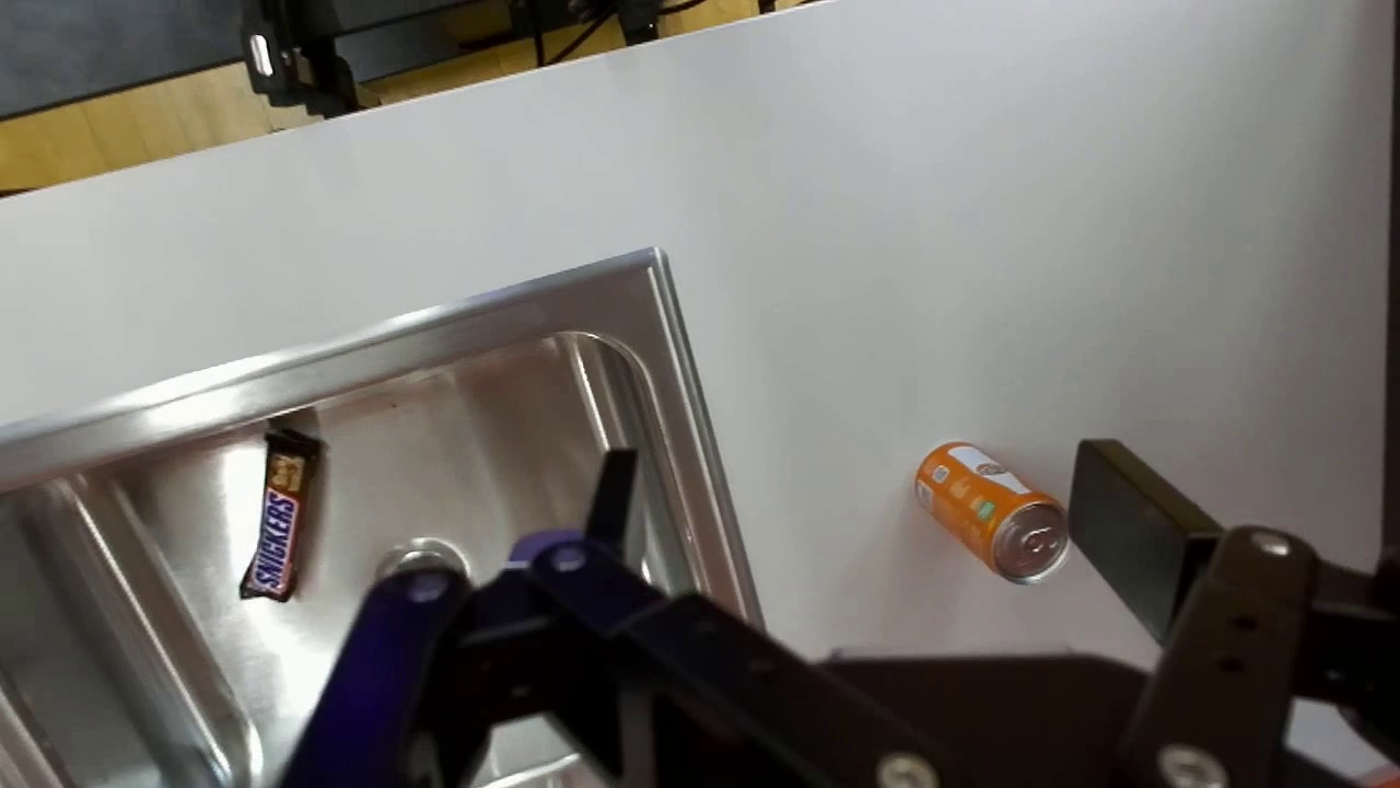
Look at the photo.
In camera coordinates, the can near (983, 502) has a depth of 48.8 cm.
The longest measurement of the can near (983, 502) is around 10.8 cm.
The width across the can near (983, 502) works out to 5.4 cm.
